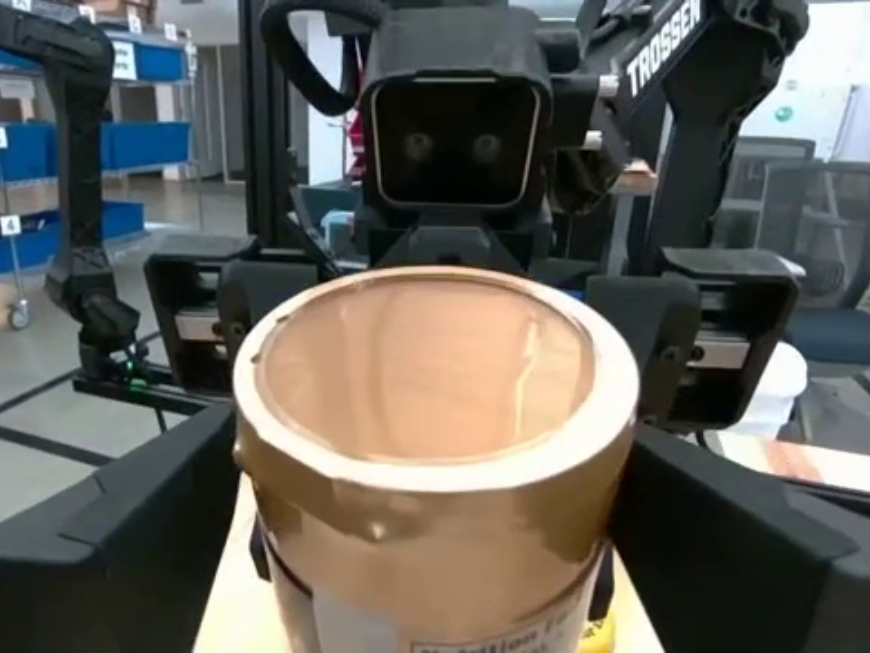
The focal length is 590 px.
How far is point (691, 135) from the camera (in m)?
0.437
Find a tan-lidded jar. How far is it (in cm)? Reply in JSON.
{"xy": [435, 381], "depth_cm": 10.1}
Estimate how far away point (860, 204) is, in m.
2.456
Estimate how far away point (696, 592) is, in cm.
7.7
